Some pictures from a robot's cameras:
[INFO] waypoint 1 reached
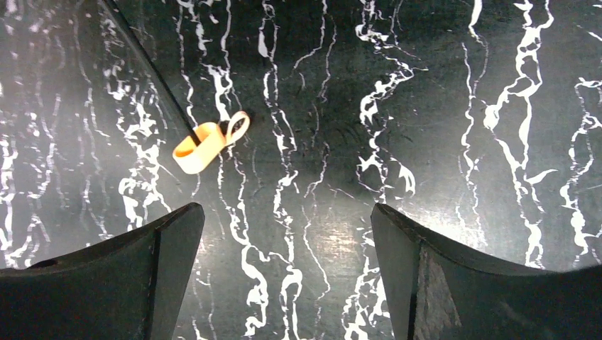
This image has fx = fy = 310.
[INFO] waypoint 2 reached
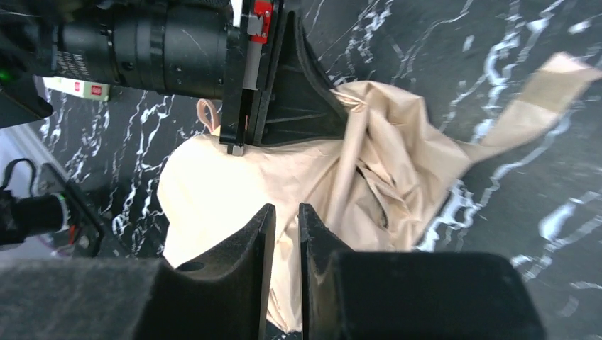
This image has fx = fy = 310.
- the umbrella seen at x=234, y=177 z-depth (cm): 19.4
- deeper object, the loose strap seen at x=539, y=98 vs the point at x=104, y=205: point at x=104, y=205
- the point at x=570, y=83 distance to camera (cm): 18.9
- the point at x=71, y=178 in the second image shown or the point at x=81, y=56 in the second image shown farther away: point at x=71, y=178 in the second image shown
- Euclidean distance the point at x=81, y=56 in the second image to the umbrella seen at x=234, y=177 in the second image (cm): 10.2
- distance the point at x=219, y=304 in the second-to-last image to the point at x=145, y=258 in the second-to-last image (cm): 27.2
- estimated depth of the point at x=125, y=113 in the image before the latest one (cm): 35.5
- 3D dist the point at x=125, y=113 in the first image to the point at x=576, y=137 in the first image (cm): 44.6
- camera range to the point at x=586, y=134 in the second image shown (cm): 18.7
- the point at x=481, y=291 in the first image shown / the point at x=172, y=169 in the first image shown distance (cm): 33.7
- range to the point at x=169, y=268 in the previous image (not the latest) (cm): 11.2
